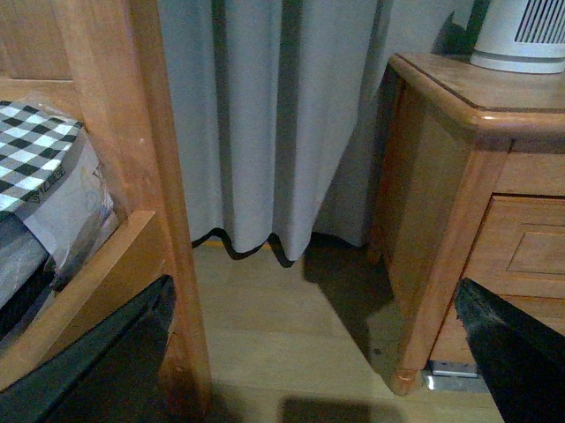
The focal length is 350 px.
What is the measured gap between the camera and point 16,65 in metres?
0.30

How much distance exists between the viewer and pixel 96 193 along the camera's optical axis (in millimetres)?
294

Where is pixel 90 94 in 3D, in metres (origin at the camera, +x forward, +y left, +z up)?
(0.293, 0.161, 0.102)

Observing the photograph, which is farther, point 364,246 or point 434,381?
point 364,246

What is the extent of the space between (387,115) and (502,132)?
423 mm

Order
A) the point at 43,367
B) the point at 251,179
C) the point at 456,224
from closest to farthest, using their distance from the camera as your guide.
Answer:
the point at 43,367, the point at 456,224, the point at 251,179

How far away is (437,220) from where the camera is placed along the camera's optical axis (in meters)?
0.44

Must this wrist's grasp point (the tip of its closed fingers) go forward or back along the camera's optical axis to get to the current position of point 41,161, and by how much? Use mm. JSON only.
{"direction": "forward", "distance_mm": 152}

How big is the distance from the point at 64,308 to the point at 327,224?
75.7 cm

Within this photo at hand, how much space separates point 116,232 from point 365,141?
592mm

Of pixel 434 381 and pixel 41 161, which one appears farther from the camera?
pixel 434 381

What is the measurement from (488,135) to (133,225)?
351mm

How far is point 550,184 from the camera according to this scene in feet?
1.24

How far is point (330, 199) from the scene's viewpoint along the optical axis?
89.7 centimetres

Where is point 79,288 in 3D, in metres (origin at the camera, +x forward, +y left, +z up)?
(0.254, 0.147, -0.052)

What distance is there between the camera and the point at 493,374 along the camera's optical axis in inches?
3.37

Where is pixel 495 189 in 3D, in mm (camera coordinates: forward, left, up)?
(383, -234, 29)

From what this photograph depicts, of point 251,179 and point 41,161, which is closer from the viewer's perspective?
point 41,161

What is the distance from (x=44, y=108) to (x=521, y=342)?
0.37m

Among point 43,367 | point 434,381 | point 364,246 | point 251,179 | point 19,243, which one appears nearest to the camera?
point 43,367

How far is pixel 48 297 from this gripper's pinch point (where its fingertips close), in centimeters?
23.4

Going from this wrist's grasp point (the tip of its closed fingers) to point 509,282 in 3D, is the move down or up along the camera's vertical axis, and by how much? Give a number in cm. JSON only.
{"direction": "down", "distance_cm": 6.3}

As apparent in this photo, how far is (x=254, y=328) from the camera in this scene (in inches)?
28.98

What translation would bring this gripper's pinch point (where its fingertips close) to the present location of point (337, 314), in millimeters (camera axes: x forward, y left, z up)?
(667, -112, -192)

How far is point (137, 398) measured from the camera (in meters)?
0.08

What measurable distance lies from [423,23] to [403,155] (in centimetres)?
25.6

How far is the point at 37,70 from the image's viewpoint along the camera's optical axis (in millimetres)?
304
